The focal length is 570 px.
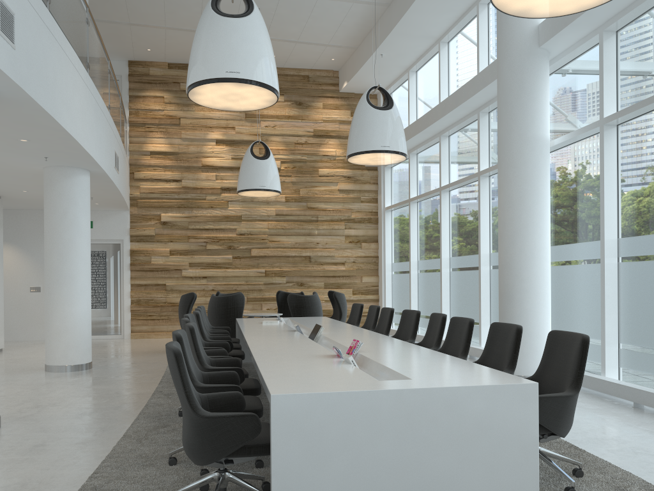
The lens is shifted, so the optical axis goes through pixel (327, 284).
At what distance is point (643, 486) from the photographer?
357 centimetres

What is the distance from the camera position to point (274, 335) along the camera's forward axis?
20.2 feet

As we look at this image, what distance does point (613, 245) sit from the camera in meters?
6.61

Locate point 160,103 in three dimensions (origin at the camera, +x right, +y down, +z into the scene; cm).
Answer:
(-404, -441, 1376)

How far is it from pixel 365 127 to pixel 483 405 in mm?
5516

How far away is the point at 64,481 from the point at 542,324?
575 centimetres

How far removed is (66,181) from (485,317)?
707cm

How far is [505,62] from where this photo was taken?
738cm

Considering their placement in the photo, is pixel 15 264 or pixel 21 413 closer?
pixel 21 413

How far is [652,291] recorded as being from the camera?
607 centimetres

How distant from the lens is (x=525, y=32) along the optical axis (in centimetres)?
722

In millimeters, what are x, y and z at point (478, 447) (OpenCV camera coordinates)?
(833, 894, 3109)

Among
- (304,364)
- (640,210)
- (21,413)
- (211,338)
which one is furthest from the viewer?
(211,338)

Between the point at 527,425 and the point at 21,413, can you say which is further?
the point at 21,413

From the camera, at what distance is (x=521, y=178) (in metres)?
7.25

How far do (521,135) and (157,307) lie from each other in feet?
31.4

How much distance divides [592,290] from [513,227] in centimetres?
124

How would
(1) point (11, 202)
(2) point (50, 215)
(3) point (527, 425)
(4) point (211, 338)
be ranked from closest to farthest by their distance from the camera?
(3) point (527, 425), (4) point (211, 338), (2) point (50, 215), (1) point (11, 202)

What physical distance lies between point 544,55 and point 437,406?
19.6 feet

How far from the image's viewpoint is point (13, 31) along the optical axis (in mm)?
4952

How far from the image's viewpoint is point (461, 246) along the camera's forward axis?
1078cm

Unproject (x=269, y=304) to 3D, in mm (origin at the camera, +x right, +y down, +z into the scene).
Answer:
(-1427, 495, 14139)

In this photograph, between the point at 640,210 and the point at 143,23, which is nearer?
the point at 640,210
